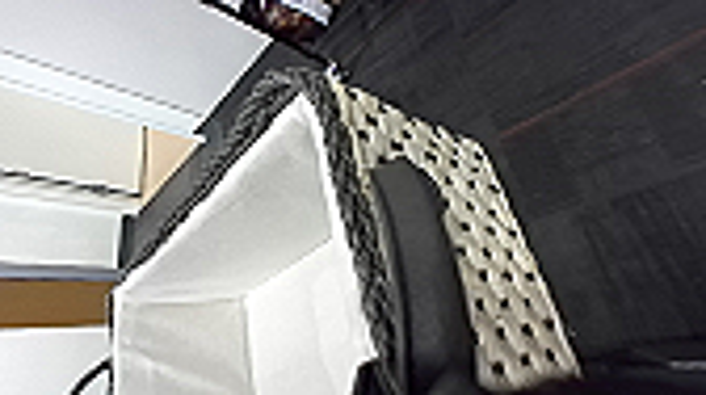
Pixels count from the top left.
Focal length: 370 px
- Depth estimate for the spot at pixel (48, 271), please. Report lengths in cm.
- 131.5 centimetres
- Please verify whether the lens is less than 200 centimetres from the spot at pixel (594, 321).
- yes
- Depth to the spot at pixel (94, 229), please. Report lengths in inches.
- 122.2 inches
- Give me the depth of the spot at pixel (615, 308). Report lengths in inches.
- 28.6 inches
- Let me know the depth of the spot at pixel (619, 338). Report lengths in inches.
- 28.2 inches
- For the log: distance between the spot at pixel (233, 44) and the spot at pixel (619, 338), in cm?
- 180.1 centimetres
